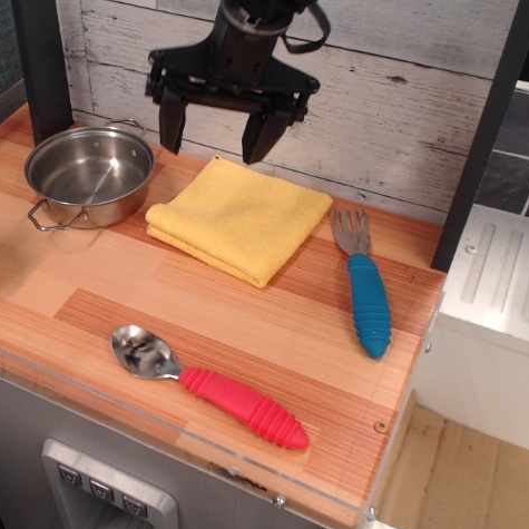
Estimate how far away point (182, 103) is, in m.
0.405
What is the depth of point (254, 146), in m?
0.439
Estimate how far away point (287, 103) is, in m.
0.414
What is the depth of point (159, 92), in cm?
41.1
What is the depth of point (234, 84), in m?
0.395
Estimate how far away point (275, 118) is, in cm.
41.4
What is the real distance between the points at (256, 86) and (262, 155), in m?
0.059
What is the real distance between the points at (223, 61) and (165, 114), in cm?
5.1
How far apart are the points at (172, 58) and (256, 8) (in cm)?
6.5
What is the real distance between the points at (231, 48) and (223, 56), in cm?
0.7
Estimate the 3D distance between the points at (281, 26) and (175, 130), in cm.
9.7
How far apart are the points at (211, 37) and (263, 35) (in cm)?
6.5
